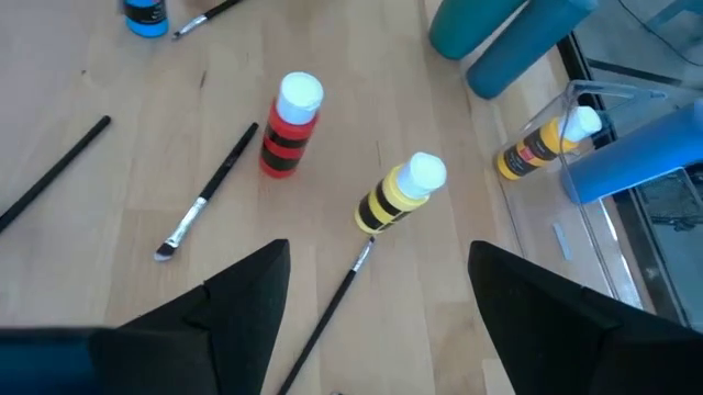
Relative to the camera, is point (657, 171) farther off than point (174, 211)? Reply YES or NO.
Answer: YES.
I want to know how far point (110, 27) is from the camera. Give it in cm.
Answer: About 30.5 centimeters.
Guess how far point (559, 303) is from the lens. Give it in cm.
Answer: About 6.8 centimeters.
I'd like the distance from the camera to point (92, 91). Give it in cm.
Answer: About 28.0 centimeters.
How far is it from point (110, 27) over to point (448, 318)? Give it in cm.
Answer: About 38.5 centimeters.
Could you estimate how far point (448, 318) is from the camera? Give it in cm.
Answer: About 30.6 centimeters.
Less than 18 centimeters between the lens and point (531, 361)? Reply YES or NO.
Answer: YES.
